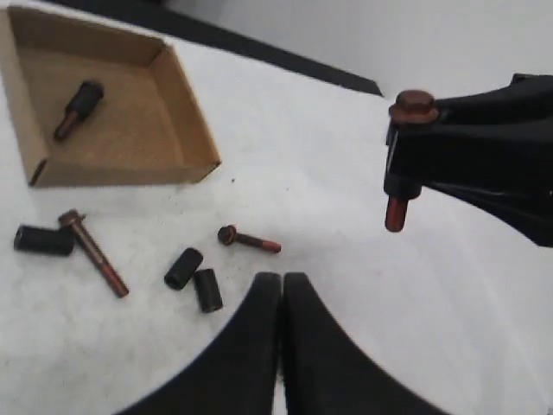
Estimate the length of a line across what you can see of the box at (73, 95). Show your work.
Physical size: about 15.7 cm
Edges: (7, 97), (192, 93)
Size in the image = sqrt((192 - 7)^2 + (97 - 93)^2) = 185 px
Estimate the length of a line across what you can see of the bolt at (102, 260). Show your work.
Physical size: about 7.2 cm
Edges: (65, 213), (128, 292)
Size in the image = sqrt((128 - 65)^2 + (292 - 213)^2) = 101 px
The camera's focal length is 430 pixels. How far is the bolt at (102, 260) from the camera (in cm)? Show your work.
Depth = focal length * physical size / size in the image = 430 * 7.2 / 101 = 30.7 cm
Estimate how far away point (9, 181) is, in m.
0.31
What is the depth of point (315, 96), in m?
0.68
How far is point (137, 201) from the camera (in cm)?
36.8
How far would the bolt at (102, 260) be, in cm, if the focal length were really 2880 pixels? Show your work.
Depth = focal length * physical size / size in the image = 2880 * 7.2 / 101 = 205.3 cm
